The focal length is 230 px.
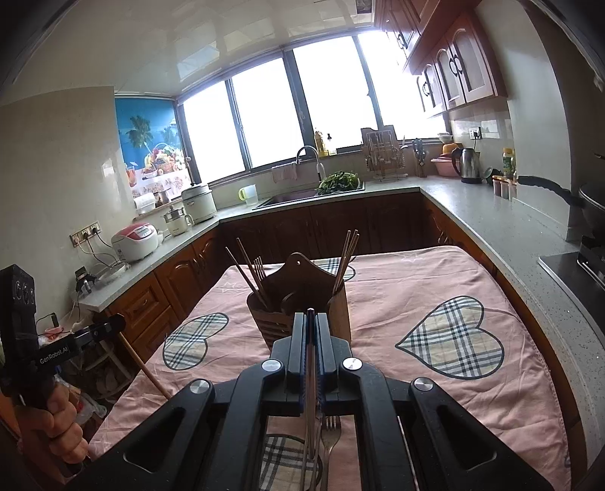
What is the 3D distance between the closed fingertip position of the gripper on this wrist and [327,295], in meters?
0.237

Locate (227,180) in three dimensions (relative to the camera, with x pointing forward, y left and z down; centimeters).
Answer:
(220.8, 82.3, -81.3)

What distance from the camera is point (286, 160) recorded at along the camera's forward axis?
2071 mm

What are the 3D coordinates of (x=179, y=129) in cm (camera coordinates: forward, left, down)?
(205.1, 145.7, -147.2)

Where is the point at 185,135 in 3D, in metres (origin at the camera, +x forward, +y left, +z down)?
(2.118, 1.396, -1.420)

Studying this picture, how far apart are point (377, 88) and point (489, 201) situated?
154.9cm

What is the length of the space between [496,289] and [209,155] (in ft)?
8.811

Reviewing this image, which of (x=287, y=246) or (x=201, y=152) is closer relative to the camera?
(x=287, y=246)

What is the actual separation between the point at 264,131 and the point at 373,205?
1.409 m

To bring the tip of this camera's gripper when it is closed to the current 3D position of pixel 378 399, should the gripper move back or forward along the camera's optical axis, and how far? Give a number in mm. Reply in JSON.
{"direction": "back", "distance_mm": 69}

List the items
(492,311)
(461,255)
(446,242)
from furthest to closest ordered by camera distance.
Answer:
(446,242) → (461,255) → (492,311)

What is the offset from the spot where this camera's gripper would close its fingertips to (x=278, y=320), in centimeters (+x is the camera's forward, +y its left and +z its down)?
(23.1, 4.7, 6.1)

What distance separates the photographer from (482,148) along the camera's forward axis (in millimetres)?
1122

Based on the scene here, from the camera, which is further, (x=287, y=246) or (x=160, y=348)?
(x=287, y=246)

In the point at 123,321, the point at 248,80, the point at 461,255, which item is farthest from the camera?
the point at 248,80

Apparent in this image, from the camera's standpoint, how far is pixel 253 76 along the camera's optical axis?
5.791 ft

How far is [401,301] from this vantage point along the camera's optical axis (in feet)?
1.556

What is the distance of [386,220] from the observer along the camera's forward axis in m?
1.394

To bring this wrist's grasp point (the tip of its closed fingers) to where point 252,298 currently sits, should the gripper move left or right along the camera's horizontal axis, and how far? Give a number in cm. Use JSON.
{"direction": "left", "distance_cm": 9.4}

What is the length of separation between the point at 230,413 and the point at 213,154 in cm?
268.1

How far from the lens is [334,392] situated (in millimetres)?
70

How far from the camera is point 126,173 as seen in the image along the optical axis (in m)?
1.351

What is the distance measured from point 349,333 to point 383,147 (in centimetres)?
156.8

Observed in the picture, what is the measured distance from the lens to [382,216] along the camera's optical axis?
139.1 centimetres

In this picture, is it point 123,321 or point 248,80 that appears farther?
point 248,80

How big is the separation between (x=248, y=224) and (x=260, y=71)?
162.8 cm

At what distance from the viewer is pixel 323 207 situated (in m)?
1.458
